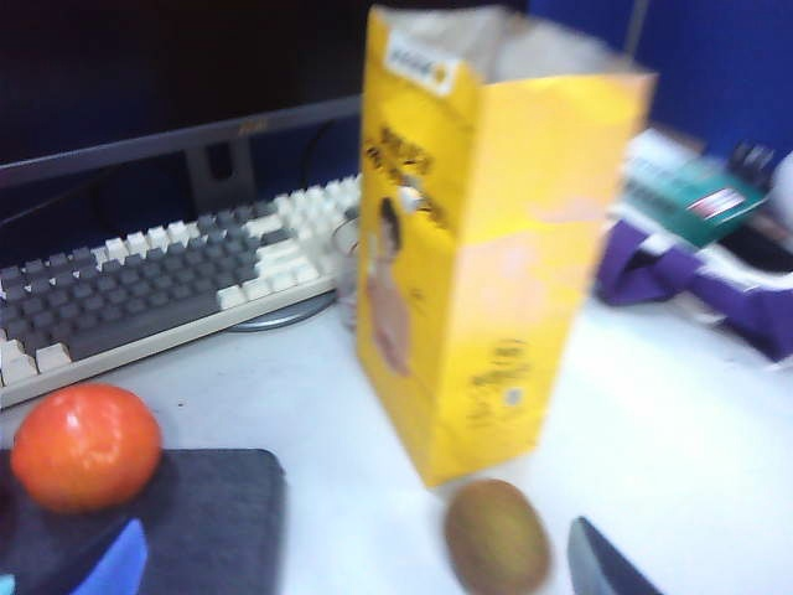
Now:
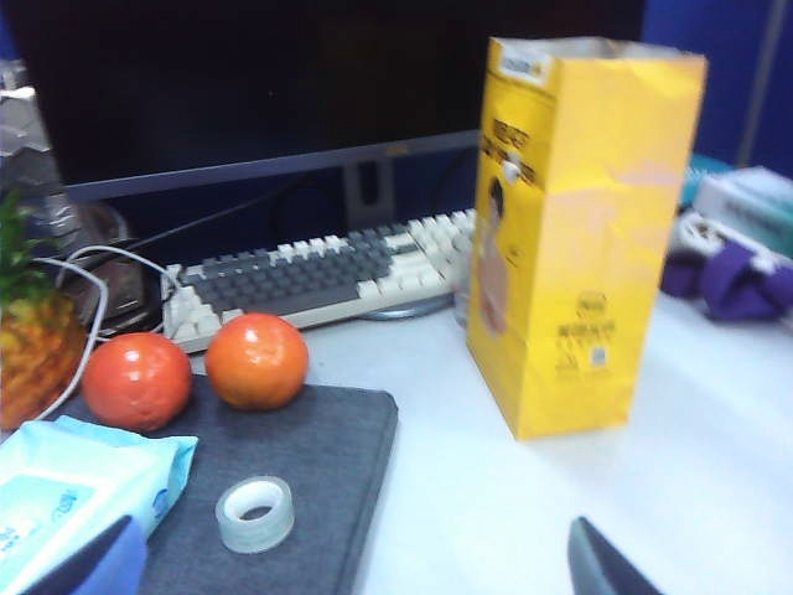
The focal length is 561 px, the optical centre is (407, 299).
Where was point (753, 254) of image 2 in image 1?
[649, 236]
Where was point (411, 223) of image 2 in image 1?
[278, 200]
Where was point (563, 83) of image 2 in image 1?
[482, 111]
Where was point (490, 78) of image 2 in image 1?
[373, 68]
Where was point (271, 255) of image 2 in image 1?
[97, 256]
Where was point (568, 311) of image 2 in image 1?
[482, 361]
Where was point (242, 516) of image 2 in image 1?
out of view
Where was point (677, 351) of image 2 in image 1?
[576, 346]
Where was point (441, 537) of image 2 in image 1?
out of view
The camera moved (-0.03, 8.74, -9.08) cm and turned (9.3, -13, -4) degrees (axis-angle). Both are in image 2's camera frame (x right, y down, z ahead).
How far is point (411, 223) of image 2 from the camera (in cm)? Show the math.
Same point in image 1: (278, 200)
Lens distortion: small
Corrected for the turn = (278, 200) rotated by (-9.3, 13, 4) degrees = (412, 290)
Parallax in y = 290 − 223 = 67 px
Pixels from centre = 290 − 299 = -9 px
Depth = (focal length × move down − pixels from centre × move ahead) / parallax = (561 × 8.74 − (-9) × (-9.08)) / 67 = (4903.14 − 81.72) / 67 = 4821.42 / 67 = 72.0 cm
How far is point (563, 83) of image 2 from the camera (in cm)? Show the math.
Same point in image 1: (482, 111)
Lens distortion: small
Corrected for the turn = (482, 111) rotated by (-9.3, 13, 4) degrees = (623, 210)
Parallax in y = 210 − 83 = 127 px
Pixels from centre = 210 − 299 = -89 px
Depth = (focal length × move down − pixels from centre × move ahead) / parallax = (561 × 8.74 − (-89) × (-9.08)) / 127 = (4903.14 − 808.12) / 127 = 4095.02 / 127 = 32.2 cm
